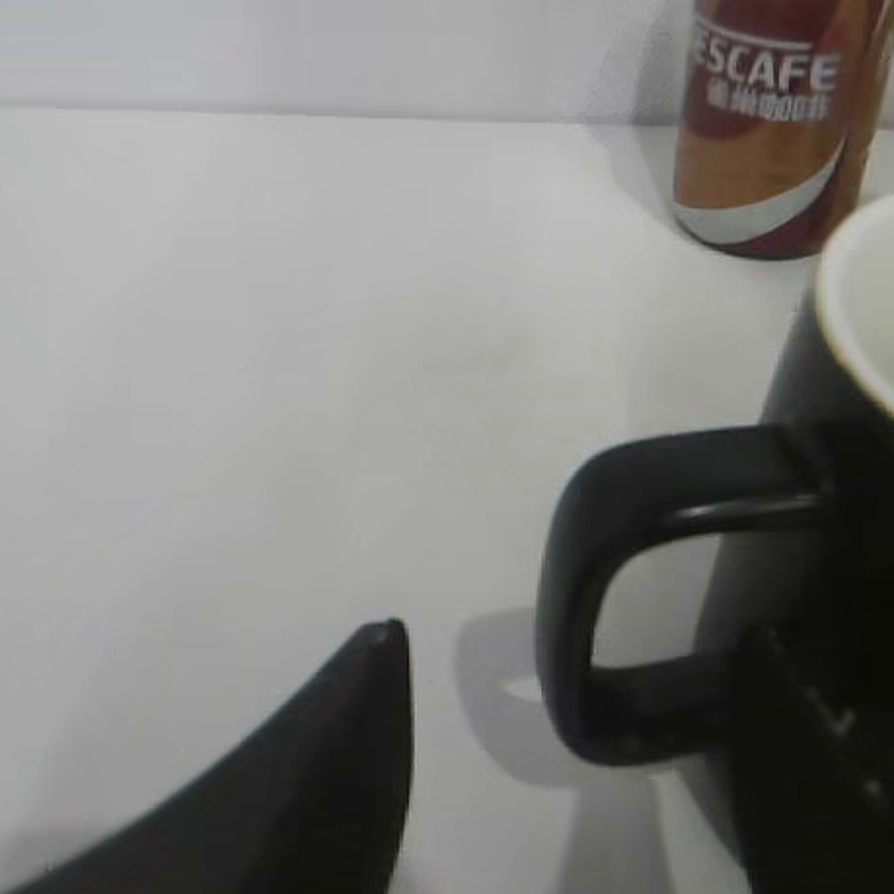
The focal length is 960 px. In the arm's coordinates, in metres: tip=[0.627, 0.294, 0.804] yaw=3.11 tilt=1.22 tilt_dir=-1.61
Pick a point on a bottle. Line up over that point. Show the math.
Bottle: at (787, 73)
Where the gripper would land: (569, 717)
Error right in the picture ≈ 0.058 m
Error up in the picture ≈ 0.187 m
Picture right, in the arm's axes = (cos(yaw), sin(yaw)) = (cos(3.11), sin(3.11)) = (-1.000, 0.032)
Picture up, in the arm's axes = (-sin(yaw), cos(yaw)) = (-0.032, -1.000)
Move = error right · picture right + error up · picture up = 0.058 · (-1.000, 0.032) + 0.187 · (-0.032, -1.000) = (-0.064, -0.185) m
Goal = tip + move = (0.627, 0.294) + (-0.064, -0.185) = (0.563, 0.109) m
Length of the move = √((-0.064)² + (-0.185)²) = 0.196 m
Lined up already (within 0.02 m)? 0.196 ≥ 0.02, so no
